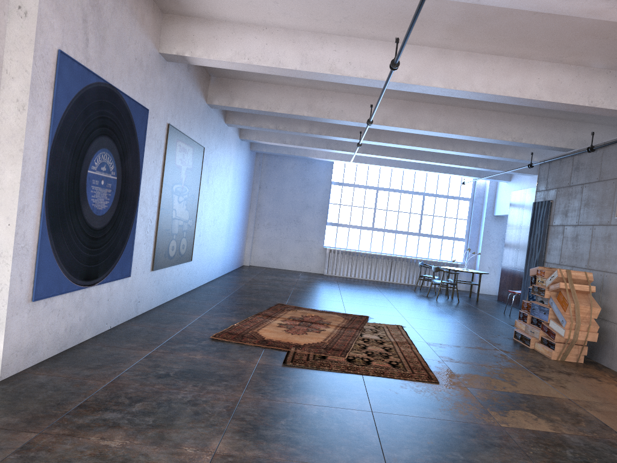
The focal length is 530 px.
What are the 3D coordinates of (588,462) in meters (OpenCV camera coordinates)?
(1.90, 1.62, 3.93)

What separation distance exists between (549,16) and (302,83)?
15.6 ft

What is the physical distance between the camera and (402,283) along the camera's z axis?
670 inches

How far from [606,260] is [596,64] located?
2.85m

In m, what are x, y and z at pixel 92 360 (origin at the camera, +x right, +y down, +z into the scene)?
(-2.23, 1.10, 4.98)

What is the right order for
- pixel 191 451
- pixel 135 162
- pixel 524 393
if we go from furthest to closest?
pixel 135 162, pixel 524 393, pixel 191 451

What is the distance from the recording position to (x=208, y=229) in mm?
11065

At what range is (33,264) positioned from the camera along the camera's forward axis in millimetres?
4449

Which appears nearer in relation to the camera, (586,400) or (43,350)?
(43,350)

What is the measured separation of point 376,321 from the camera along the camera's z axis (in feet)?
30.1

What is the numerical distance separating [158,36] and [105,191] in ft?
7.68

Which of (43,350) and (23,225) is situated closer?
(23,225)

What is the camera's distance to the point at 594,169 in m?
8.61

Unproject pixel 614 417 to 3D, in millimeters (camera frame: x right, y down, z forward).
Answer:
(2745, 1685, 5159)

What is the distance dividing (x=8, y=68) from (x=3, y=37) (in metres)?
0.23

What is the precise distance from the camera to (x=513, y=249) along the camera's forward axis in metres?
14.7

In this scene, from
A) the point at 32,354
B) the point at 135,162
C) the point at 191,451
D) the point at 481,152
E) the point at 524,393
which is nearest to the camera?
the point at 191,451

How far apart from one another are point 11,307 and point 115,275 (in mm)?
2068

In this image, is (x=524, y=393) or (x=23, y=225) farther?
(x=524, y=393)

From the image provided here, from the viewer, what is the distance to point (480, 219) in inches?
678

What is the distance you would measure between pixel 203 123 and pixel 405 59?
13.9 ft

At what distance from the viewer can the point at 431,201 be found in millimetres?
17304

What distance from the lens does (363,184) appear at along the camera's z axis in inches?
679
